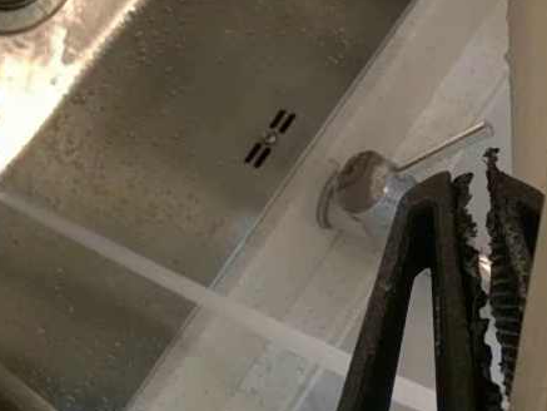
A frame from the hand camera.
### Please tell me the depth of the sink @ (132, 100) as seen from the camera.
It's roughly 63.8 centimetres from the lens.

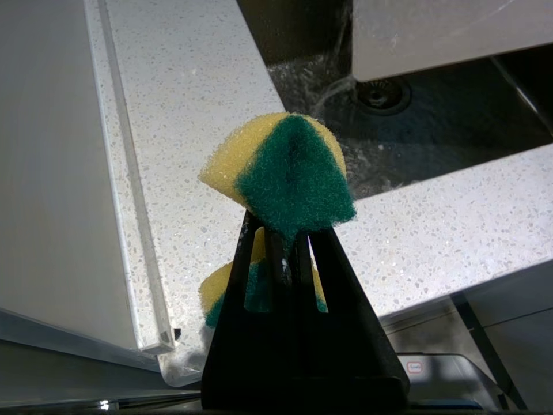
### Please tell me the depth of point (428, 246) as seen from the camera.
It's roughly 31.7 centimetres from the lens.

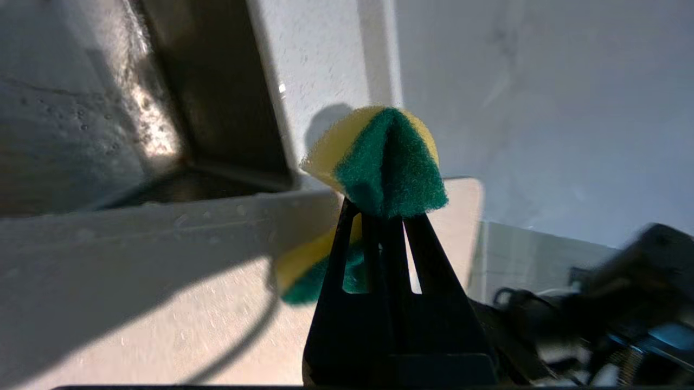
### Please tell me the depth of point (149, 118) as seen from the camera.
It's roughly 49.8 centimetres from the lens.

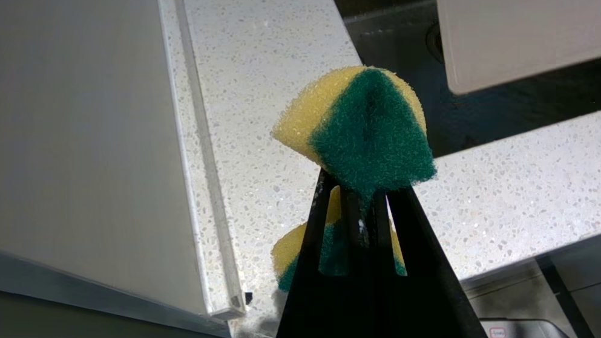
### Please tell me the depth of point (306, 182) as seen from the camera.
It's roughly 32.2 centimetres from the lens.

